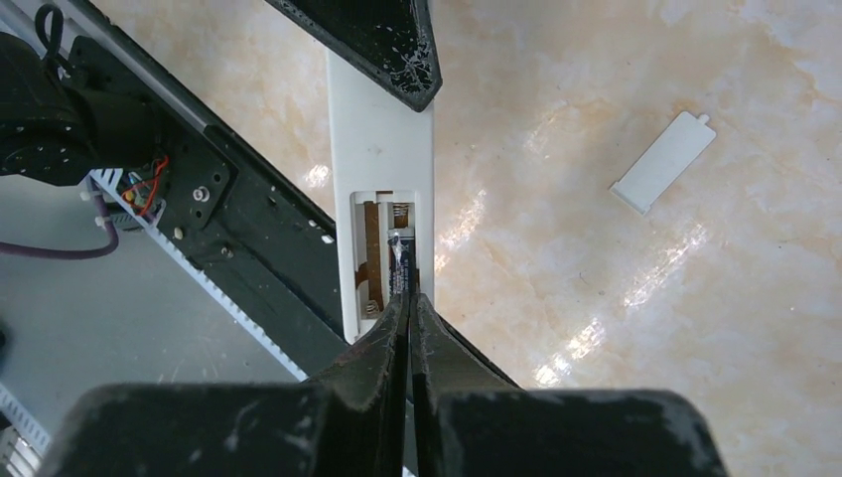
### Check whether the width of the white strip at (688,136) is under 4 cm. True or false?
True

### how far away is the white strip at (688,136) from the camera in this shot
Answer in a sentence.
It's roughly 25.4 cm from the lens.

